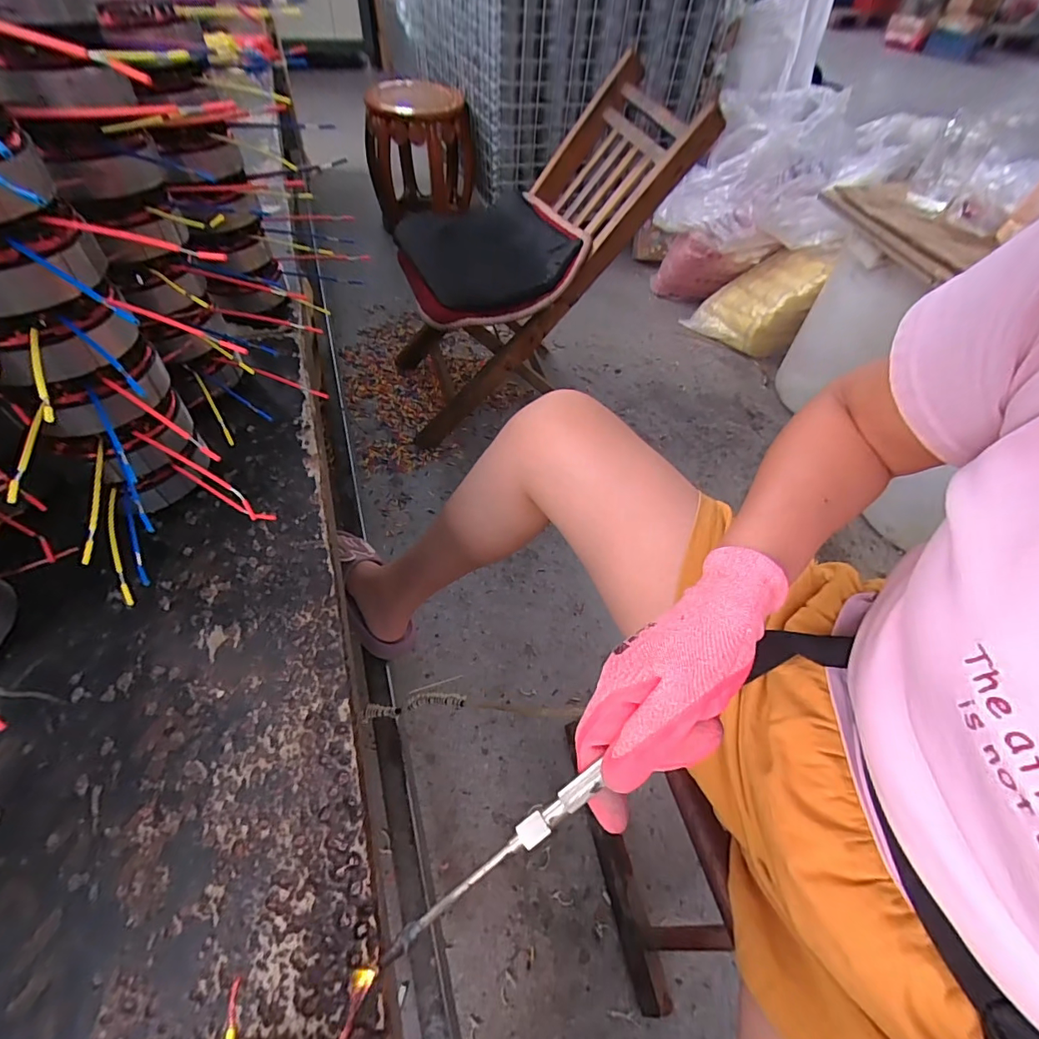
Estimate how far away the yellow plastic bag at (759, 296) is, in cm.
138.3
